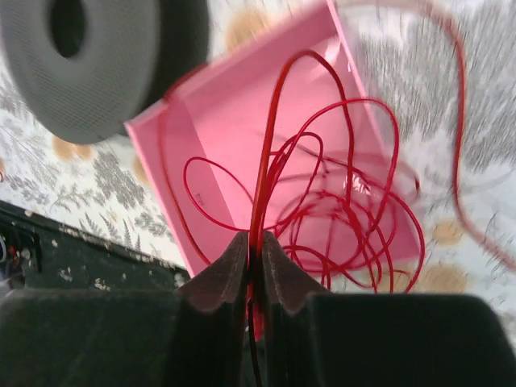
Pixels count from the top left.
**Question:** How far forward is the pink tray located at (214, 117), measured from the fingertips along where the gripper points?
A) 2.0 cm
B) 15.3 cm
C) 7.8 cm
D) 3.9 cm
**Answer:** B)

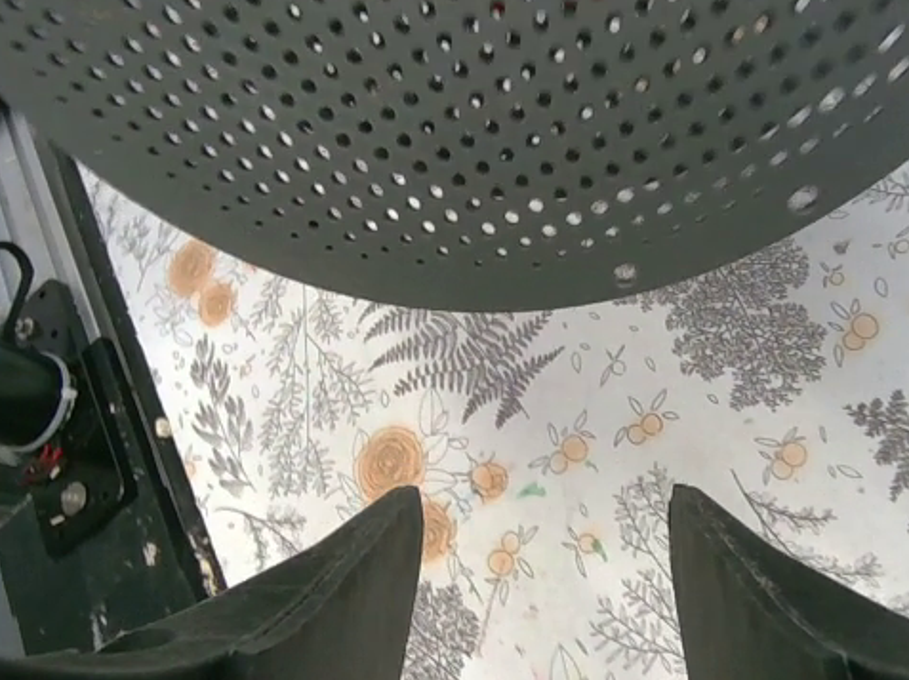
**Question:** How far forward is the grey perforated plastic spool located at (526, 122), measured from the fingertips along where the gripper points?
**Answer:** 2.0 cm.

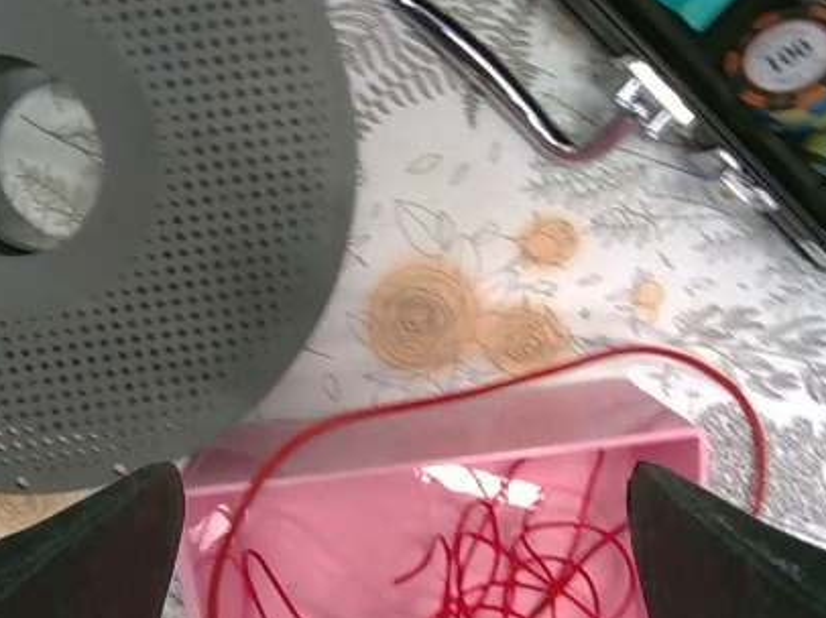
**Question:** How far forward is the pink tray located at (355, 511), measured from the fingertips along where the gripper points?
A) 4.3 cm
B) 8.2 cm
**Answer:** B)

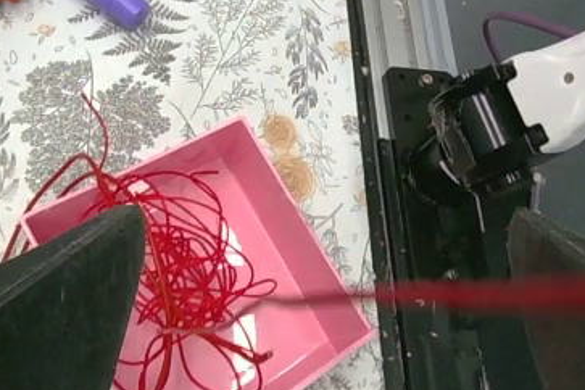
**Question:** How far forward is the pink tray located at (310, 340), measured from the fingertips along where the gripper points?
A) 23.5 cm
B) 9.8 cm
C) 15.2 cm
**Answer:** B)

